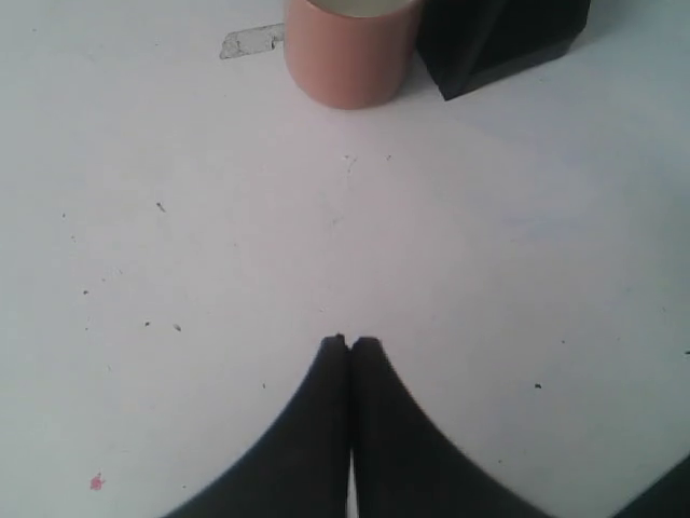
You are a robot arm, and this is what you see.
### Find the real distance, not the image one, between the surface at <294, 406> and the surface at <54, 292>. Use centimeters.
26.5 cm

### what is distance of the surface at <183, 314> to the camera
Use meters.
0.302 m

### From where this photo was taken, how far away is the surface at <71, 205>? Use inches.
12.6 in

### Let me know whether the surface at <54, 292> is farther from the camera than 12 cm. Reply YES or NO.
YES

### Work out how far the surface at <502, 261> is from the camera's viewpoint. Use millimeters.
327 mm

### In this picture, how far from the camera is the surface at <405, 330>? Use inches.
12.1 in

